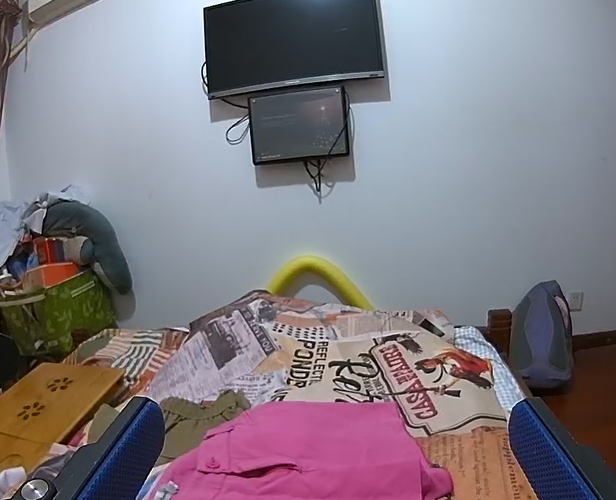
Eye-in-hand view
What's the z-distance of the point at (368,302) from the camera?
a: 1.0 meters
b: 1.8 meters
b
Can you measure the point at (511,114) to the point at (489,381)?
a: 4.6 meters
b: 8.6 meters
c: 1.3 meters
d: 2.4 meters
c
Estimate the distance that separates the point at (126,445) and the point at (69,22).
a: 4.6 meters
b: 2.4 meters
c: 1.3 meters
b
Where along the depth axis is the point at (70,54), counting from the camera?
a: 0.8 meters
b: 0.4 meters
c: 3.6 meters
d: 1.7 meters
d
depth of the point at (69,22)
a: 4.7 meters
b: 1.0 meters
c: 2.8 meters
d: 1.7 meters
d
